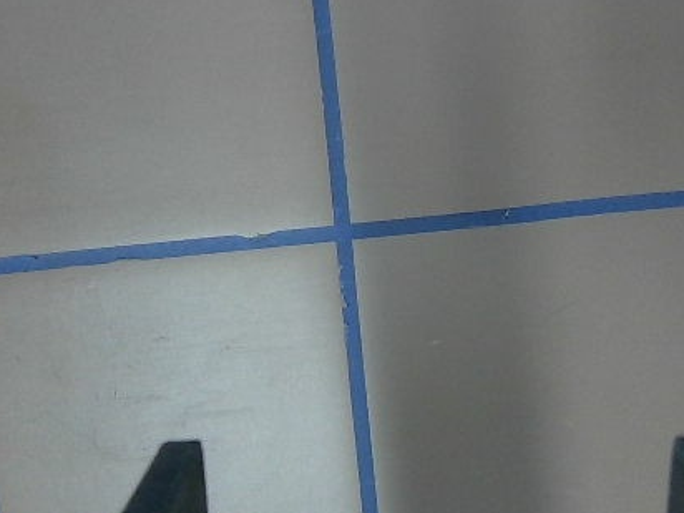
Length of the straight line joining point (638, 120) and point (553, 429), in mm?
The actual distance between point (638, 120) and point (553, 429) is close to 197 mm.
Please report the distance between the lens and point (540, 457). In mm, please.
Measured from the camera, point (540, 457) is 481 mm away.
Distance of point (540, 457) relative to point (115, 136), in mm?
The distance separating point (115, 136) and point (540, 457) is roughly 327 mm.
How much is the distance from point (367, 264) to point (530, 377), in mm?
The 3D distance between point (367, 264) and point (530, 377) comes to 123 mm.
What's the camera's distance to point (530, 377), in mm?
From the viewpoint of this photo, point (530, 377) is 477 mm away.
